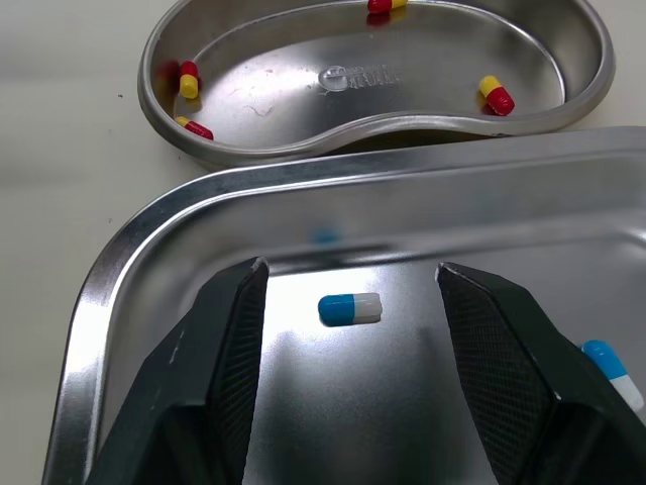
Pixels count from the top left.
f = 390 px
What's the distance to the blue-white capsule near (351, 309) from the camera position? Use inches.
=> approx. 5.0 inches
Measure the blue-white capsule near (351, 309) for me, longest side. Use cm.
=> approx. 2.1 centimeters
